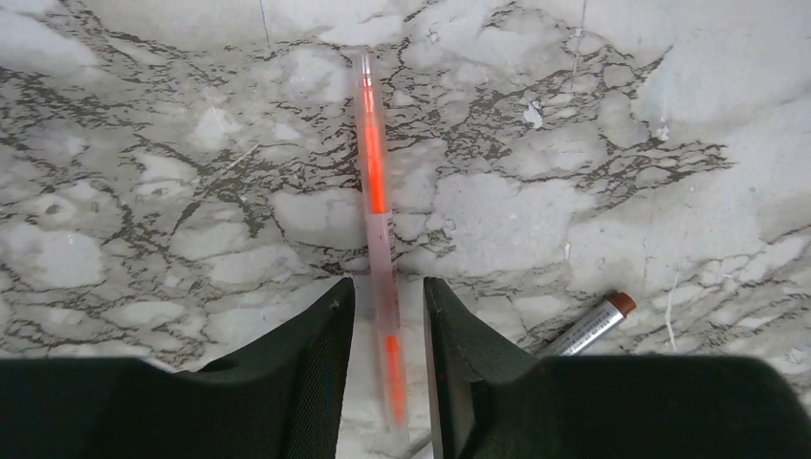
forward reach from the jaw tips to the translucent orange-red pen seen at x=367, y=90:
0.045 m
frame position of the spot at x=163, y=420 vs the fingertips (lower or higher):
lower
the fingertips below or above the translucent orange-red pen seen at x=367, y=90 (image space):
below
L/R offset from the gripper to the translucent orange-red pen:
0.006 m left
